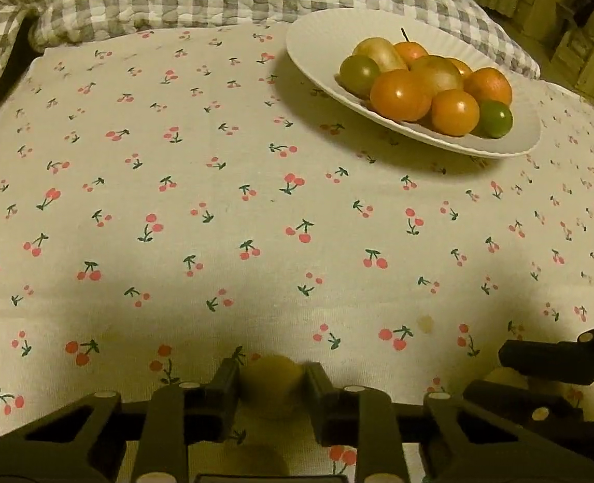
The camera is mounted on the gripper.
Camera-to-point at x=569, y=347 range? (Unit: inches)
5.2 inches
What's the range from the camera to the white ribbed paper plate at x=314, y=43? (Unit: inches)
10.8 inches
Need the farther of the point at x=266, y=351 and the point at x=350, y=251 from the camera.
the point at x=350, y=251
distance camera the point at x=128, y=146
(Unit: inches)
9.1 inches
